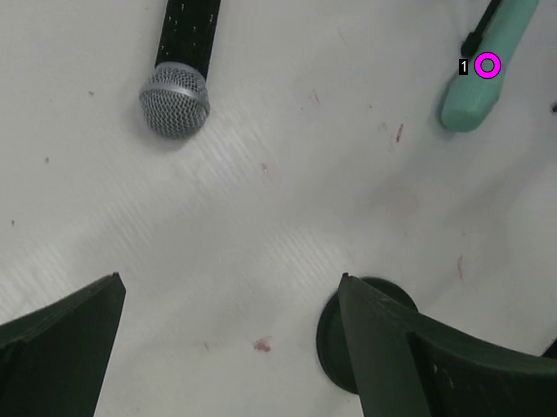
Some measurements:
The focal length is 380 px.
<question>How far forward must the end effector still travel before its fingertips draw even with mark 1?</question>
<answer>280 millimeters.</answer>
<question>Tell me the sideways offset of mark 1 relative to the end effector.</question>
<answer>Right by 238 millimeters.</answer>
